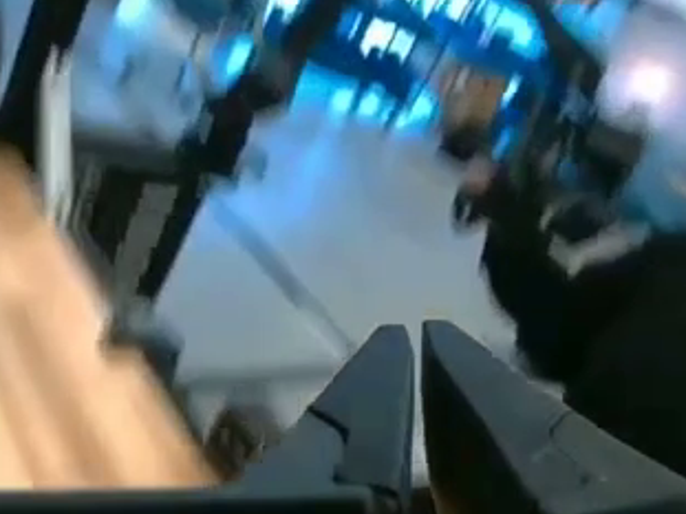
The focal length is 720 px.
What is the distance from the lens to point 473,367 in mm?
87

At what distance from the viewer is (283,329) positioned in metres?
2.417

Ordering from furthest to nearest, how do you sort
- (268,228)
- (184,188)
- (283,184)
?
(283,184) > (268,228) > (184,188)

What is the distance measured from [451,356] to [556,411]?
0.019 meters

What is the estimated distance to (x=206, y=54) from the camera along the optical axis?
4050 mm

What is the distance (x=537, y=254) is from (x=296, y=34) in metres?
0.368

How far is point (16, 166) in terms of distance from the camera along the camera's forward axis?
2.285 feet

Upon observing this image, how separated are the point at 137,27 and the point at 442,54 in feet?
6.908

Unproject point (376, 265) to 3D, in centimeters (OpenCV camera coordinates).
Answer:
(15.2, 3.7, 328.3)

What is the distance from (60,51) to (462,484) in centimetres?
68.4

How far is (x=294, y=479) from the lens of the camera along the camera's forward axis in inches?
2.42

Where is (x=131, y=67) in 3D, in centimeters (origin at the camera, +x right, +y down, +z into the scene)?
(-115.3, -103.6, 386.9)

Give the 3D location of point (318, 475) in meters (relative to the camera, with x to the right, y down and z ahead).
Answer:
(-0.002, 0.019, 0.062)

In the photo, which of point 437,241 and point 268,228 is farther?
point 437,241

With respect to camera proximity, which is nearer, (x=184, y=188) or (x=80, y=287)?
(x=80, y=287)

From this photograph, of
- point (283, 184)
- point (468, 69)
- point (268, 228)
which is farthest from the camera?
point (468, 69)

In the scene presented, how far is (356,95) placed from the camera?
5066mm

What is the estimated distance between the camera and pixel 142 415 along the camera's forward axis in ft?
1.591

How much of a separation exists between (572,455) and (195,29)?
417.7cm

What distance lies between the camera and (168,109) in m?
3.641

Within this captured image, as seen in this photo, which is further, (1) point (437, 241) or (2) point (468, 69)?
(2) point (468, 69)

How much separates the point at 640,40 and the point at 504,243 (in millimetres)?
4299

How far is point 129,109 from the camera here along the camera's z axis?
3366 millimetres
